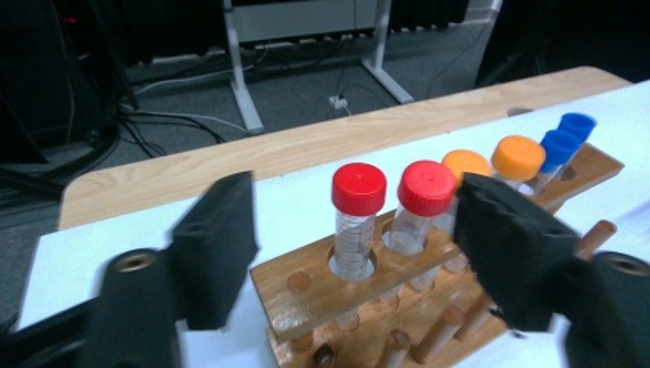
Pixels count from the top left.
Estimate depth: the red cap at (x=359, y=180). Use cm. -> 11.8 cm
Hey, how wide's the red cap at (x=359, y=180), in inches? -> 0.7 in
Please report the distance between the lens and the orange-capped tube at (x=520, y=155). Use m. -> 0.151 m
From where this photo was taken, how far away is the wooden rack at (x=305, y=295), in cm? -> 14.2 cm
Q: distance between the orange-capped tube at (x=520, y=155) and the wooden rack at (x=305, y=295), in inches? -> 4.5 in
